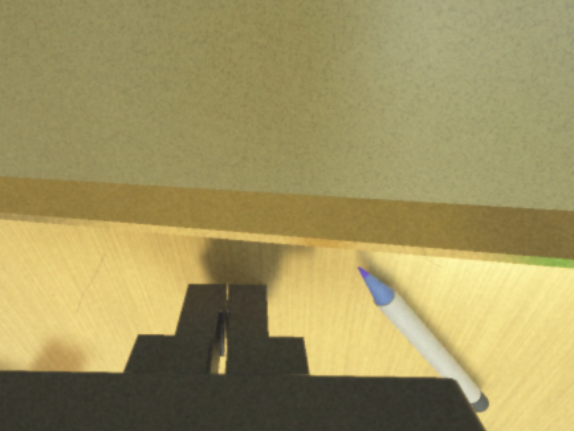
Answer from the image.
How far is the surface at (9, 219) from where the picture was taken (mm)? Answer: Approximately 143 mm
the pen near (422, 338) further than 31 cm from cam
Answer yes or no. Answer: No
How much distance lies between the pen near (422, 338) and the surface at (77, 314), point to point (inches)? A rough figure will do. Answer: Approximately 6 in
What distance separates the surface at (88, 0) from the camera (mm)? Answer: Approximately 843 mm
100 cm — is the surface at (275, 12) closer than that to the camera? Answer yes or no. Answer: Yes
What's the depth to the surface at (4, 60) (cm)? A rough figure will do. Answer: Approximately 96 cm
